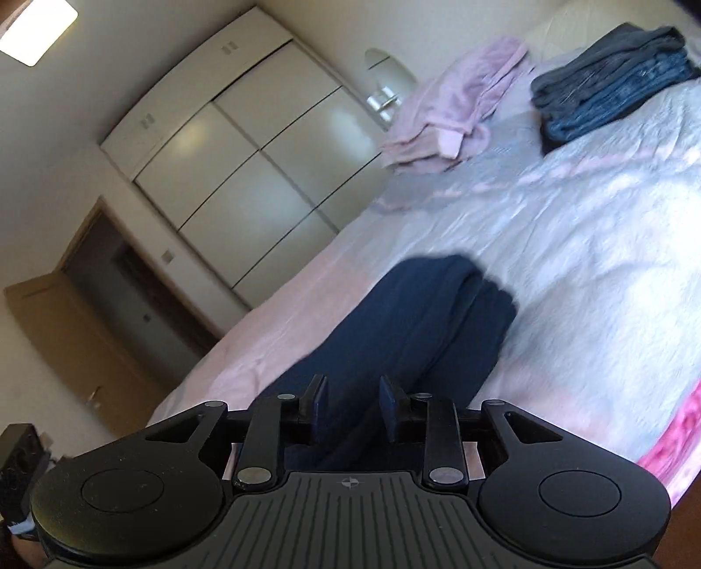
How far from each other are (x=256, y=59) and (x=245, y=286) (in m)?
1.654

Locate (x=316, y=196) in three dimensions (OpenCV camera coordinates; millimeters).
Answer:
(-251, -715, 2050)

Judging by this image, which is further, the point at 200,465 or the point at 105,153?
the point at 105,153

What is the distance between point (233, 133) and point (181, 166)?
43.1cm

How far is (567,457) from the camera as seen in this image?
0.182 feet

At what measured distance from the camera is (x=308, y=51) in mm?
1756

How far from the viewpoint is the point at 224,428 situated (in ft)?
0.264

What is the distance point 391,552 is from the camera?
0.127ft

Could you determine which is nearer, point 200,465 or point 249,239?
point 200,465

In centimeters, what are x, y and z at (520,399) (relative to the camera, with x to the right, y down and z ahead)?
(10.9, 6.2, 18.9)

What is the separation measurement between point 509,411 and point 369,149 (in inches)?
87.15

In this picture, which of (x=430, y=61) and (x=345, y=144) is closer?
(x=430, y=61)

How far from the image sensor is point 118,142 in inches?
69.08

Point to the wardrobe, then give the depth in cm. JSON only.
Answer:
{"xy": [246, 153], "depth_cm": 191.1}

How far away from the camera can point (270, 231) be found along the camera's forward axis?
2.068 m

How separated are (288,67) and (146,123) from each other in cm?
111.5

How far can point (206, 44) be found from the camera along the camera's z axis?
164.5 cm

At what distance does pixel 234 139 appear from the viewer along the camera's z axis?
1.875 metres
